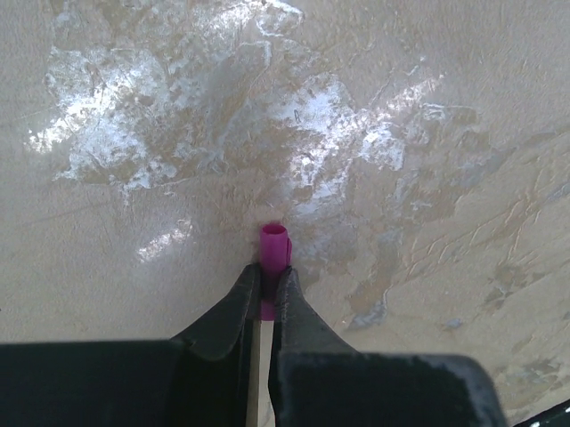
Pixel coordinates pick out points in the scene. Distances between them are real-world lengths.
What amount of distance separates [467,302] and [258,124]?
137mm

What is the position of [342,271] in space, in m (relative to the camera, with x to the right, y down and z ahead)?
(0.024, 0.025, 0.158)

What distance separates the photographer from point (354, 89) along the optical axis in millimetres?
127

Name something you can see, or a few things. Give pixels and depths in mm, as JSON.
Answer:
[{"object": "desk", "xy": [427, 133], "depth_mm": 137}, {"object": "magenta marker cap", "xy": [274, 242], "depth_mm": 137}]

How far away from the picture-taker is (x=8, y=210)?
129 mm

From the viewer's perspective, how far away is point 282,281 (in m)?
0.128

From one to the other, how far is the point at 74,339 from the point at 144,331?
0.031 meters

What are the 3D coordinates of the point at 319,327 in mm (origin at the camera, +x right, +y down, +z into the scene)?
(7, 27, 85)

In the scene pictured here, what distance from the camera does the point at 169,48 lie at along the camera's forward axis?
114 millimetres

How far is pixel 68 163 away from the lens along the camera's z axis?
0.409ft

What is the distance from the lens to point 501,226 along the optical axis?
0.523 ft

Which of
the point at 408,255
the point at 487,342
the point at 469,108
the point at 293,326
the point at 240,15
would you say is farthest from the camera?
the point at 487,342

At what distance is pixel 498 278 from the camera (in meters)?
0.172

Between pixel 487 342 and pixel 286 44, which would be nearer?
pixel 286 44

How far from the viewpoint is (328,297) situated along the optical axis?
6.41 inches

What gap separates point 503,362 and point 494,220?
0.314 feet

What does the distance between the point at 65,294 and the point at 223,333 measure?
0.344 feet

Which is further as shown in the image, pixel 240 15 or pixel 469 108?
pixel 469 108
